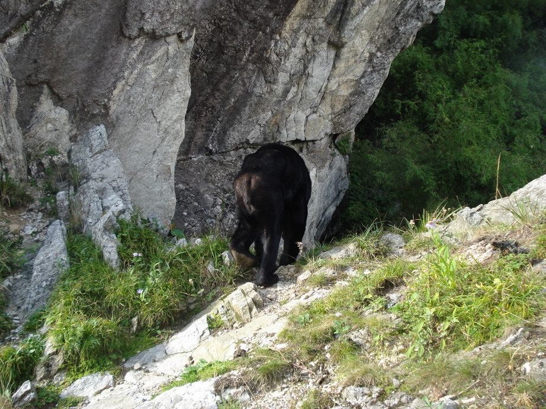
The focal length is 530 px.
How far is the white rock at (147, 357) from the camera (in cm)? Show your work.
Edge pixels: (123, 366), (165, 347)
Actual size ≈ 41.4 cm
Apparent size = √((165 − 123)² + (366 − 347)²) = 46 px
Depth = focal length × actual size / apparent size = 530 × 41.4 / 46 = 477.0 cm
